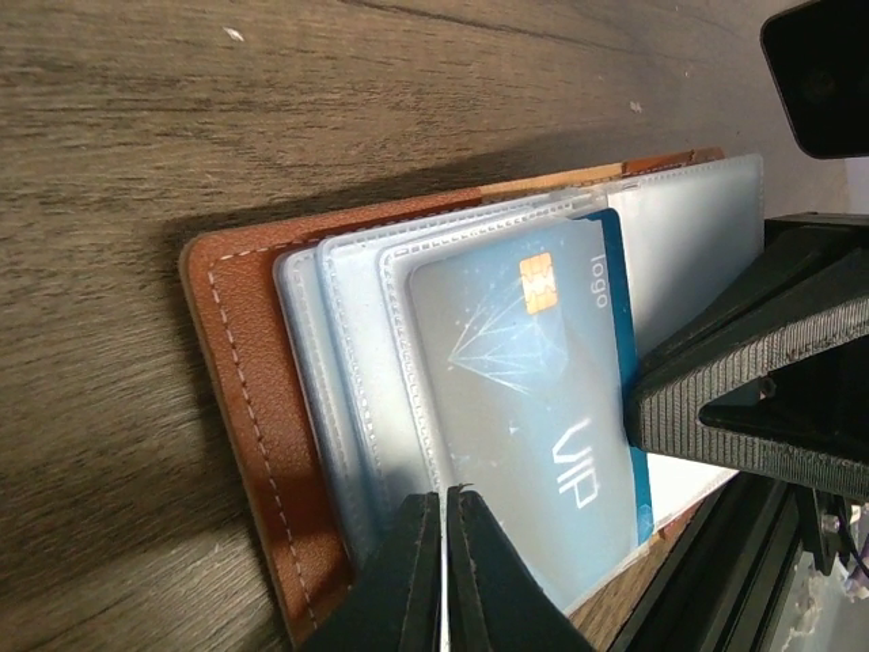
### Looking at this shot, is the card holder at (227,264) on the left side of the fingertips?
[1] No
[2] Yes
2

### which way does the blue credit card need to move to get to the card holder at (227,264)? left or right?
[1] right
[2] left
2

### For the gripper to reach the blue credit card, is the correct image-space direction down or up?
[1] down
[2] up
2

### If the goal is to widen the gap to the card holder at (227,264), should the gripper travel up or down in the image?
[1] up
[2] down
2

